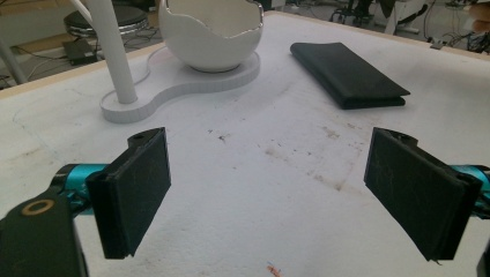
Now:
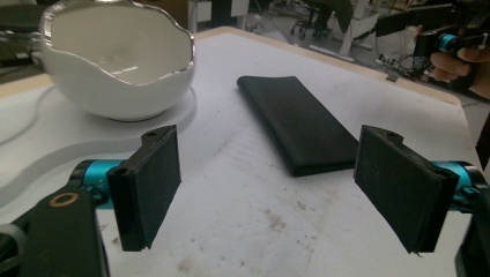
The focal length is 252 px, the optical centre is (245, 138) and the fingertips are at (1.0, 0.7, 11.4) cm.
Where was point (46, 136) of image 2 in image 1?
[160, 80]
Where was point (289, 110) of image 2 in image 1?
[337, 64]
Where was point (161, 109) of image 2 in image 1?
[237, 62]
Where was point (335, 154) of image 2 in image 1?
[379, 92]
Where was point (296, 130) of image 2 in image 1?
[344, 76]
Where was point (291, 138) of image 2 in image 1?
[340, 81]
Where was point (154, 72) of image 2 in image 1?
[235, 30]
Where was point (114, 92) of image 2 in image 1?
[208, 44]
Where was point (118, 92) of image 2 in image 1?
[211, 44]
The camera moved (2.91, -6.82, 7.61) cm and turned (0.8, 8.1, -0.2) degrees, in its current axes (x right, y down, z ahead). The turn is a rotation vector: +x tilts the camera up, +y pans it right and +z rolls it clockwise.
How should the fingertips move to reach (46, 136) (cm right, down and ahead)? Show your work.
Match in image 1: (160, 80)
Lens distortion: small
Corrected for the turn = (160, 80) rotated by (-0.8, -8.1, 0.2) degrees = (119, 80)
Parallax in x = 119 - 46 = 73 px
Pixels from centre = 119 - 245 = -126 px
Depth = (focal length · move right - pixels from centre · move ahead) / parallax = (252 · 2.91 - (-126) · 7.61) / 73 = (733.32 - (-958.86)) / 73 = 1692.18 / 73 = 23.2 cm
Right of the camera ≈ -18.5 cm
Down from the camera ≈ -0.2 cm
From the fingertips = (right, down, depth) - fingertips = (-18.5, -0.2, 23.2) - (1.0, 0.7, 11.4) = (-19.5, -0.9, 11.8) cm
Would closing now pinch that exact spot? no
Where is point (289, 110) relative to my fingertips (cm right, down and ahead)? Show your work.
Match in image 1: (337, 64)
Lens distortion: small
Corrected for the turn = (337, 64) rotated by (-0.8, -8.1, 0.2) degrees = (298, 71)
Parallax in y = 71 - 110 = -39 px
Pixels from centre = 71 - 138 = -67 px
Depth = (focal length · move down - pixels from centre · move ahead) / parallax = (252 · (-6.82) - (-67) · 7.61) / (-39) = (-1718.64 - (-509.87)) / (-39) = -1208.77 / (-39) = 31.0 cm
Right of the camera = (x - centre x) · depth / focal length = (289 - 245) · 31.0 / 252 = 5.4 cm
Down from the camera = (y - centre y) · depth / focal length = (110 - 138) · 31.0 / 252 = -3.4 cm
From the fingertips = (right, down, depth) - fingertips = (5.4, -3.4, 31.0) - (1.0, 0.7, 11.4) = (4.4, -4.1, 19.6) cm
Would closing now pinch that exact spot? no
